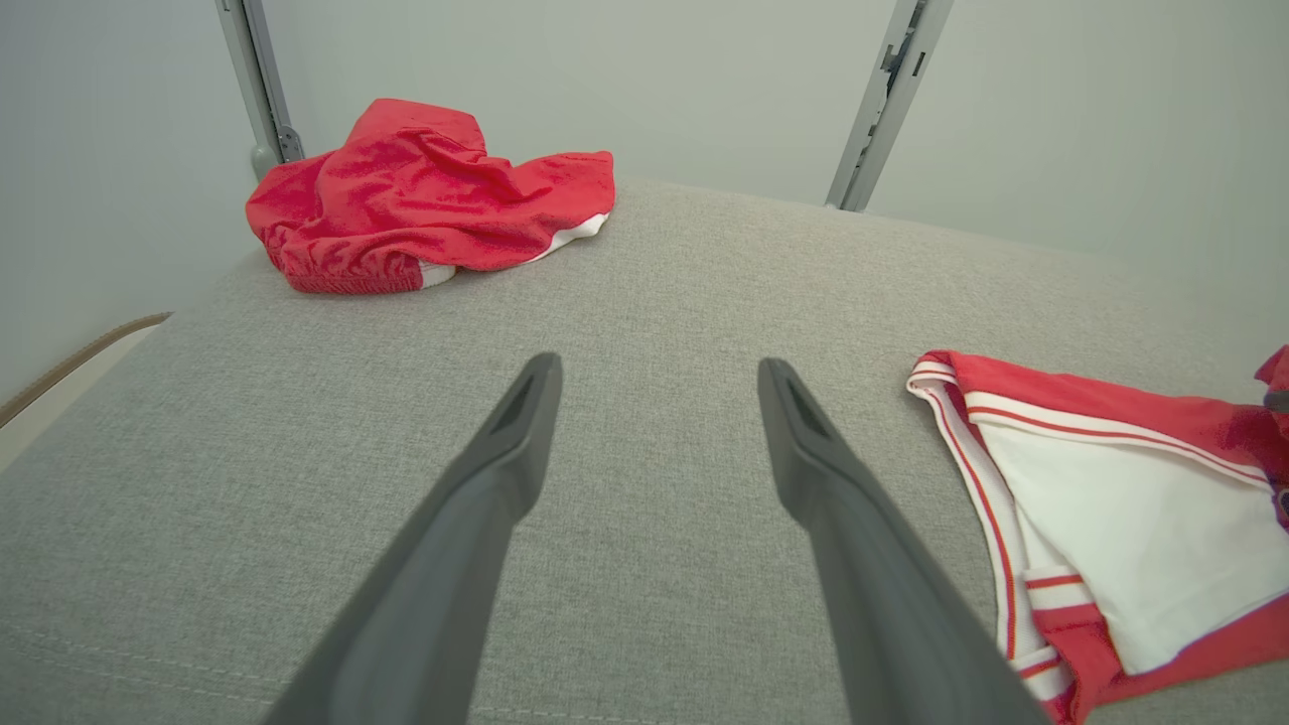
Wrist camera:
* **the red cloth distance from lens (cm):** 34
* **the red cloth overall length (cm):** 27
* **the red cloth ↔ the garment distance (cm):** 43
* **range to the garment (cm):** 23
